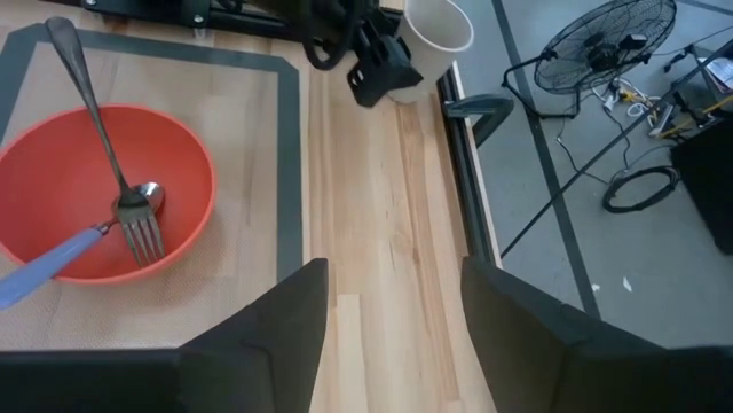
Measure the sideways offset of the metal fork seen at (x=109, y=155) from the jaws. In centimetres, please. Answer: 21.8 left
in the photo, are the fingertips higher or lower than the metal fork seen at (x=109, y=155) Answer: lower
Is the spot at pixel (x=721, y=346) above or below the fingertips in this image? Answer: below
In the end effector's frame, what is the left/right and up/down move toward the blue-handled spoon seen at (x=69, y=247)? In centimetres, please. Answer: 21.9 left; 6.1 down
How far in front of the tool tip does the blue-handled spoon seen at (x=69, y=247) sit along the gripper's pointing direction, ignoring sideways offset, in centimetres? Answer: 13.7
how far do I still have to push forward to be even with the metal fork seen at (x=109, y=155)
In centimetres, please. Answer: 19.8
